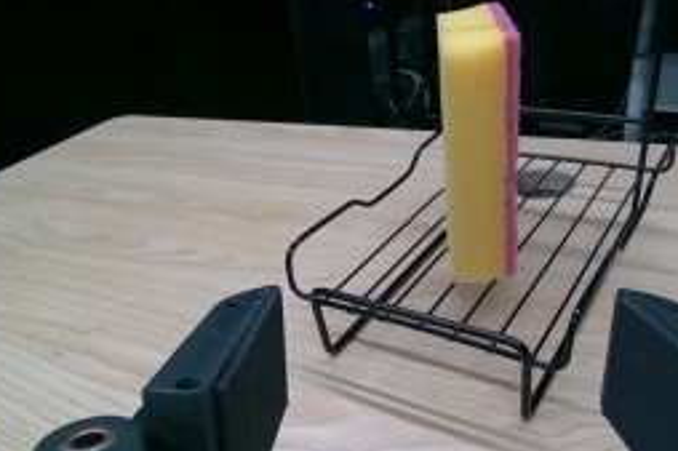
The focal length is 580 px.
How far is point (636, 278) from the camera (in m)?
0.322
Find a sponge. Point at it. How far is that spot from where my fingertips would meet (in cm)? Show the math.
Where the fingertips would meet: pixel (445, 343), depth ≈ 11.2 cm
Sponge: pixel (481, 41), depth ≈ 21.9 cm
Forward = object depth - fingertip depth = 21.9 - 11.2 = 10.7 cm
Right of the fingertips ≈ 2.2 cm
Down from the fingertips ≈ -10.8 cm
Straight-line distance = √(forward² + right² + down²) = √(10.7² + 2.2² + (-10.8)²) = 15.4 cm
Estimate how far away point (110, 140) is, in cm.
64.2
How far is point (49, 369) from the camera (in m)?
0.326
